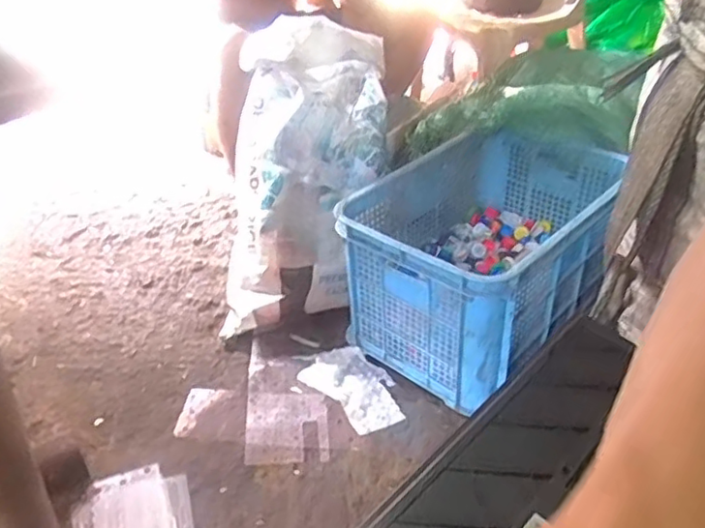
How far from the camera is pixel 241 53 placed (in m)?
1.338

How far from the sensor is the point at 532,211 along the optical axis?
1405 mm

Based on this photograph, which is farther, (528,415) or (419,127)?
(419,127)

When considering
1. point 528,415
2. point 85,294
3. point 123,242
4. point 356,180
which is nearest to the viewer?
point 528,415

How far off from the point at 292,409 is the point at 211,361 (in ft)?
0.676

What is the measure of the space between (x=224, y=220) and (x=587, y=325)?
4.218 ft

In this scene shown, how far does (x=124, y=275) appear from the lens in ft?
4.869

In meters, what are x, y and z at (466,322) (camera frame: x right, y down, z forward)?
(0.178, 0.092, 0.987)

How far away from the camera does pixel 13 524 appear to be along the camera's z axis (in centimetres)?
63.4

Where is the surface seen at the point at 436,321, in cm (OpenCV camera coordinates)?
(14.1, 9.7, 106.2)

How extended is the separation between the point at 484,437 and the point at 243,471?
676 millimetres

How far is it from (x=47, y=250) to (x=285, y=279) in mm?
701

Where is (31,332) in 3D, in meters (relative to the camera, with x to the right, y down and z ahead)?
(-0.664, 0.141, 1.302)

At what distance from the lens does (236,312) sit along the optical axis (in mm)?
1288

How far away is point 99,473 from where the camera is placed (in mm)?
1019

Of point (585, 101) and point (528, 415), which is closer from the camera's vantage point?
point (528, 415)

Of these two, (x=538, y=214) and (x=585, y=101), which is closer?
(x=585, y=101)

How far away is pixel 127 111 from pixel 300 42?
129.4 cm

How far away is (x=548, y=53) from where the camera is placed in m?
1.493

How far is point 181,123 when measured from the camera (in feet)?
7.026

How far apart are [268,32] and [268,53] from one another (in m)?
0.061

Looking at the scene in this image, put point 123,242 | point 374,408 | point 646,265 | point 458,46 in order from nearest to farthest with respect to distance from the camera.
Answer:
point 646,265, point 374,408, point 123,242, point 458,46

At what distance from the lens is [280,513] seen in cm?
97.0
